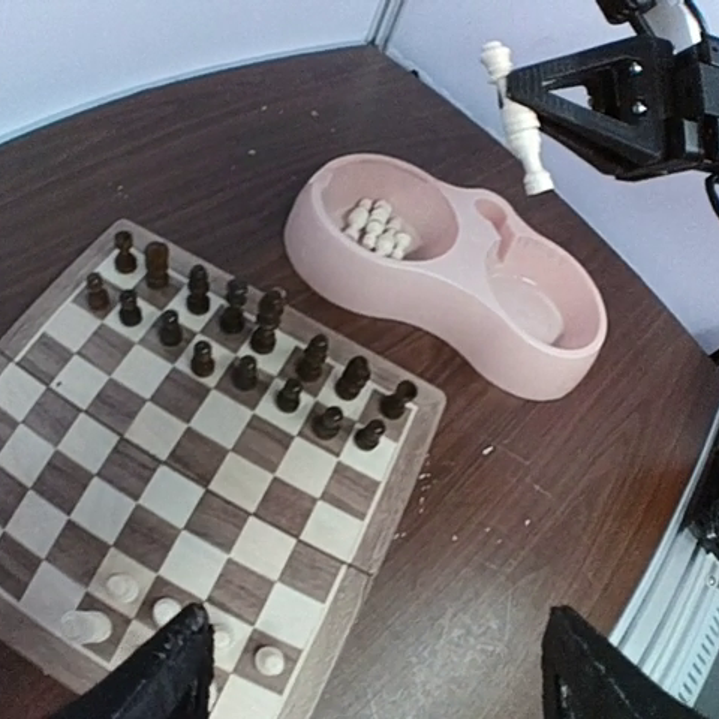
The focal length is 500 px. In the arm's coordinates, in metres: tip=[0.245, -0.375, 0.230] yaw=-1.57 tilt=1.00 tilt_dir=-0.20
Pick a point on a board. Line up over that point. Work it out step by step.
Board: pixel (83, 463)
Where the gripper would land: (275, 641)
Offset right in the picture ≈ -0.125 m
Offset up in the picture ≈ 0.086 m
Picture right, in the arm's axes = (cos(yaw), sin(yaw)) = (cos(-1.57), sin(-1.57)) = (0.001, -1.000)
Picture up, in the arm's axes = (-sin(yaw), cos(yaw)) = (1.000, 0.001)
Move = offset right × picture right + offset up × picture up = -0.125 × (0.001, -1.000) + 0.086 × (1.000, 0.001) = (0.086, 0.125) m
Target = tip + move = (0.245, -0.375) + (0.086, 0.125) = (0.331, -0.250) m
Length of the move = √(0.086² + 0.125²) = 0.152 m
Lined up before moving (within 0.02 m)? 0.152 ≥ 0.02, so no
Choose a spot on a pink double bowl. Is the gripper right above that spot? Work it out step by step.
Pink double bowl: pixel (462, 285)
Where the gripper would land: (275, 641)
Offset right in the picture ≈ 0.115 m
Offset up in the picture ≈ 0.257 m
Picture right, in the arm's axes = (cos(yaw), sin(yaw)) = (cos(-1.57), sin(-1.57)) = (0.001, -1.000)
Picture up, in the arm's axes = (-sin(yaw), cos(yaw)) = (1.000, 0.001)
Move = offset right × picture right + offset up × picture up = 0.115 × (0.001, -1.000) + 0.257 × (1.000, 0.001) = (0.257, -0.115) m
Target = tip + move = (0.245, -0.375) + (0.257, -0.115) = (0.502, -0.490) m
Length of the move = √(0.257² + (-0.115)²) = 0.282 m
Lined up (within 0.02 m)? 0.282 ≥ 0.02, so no
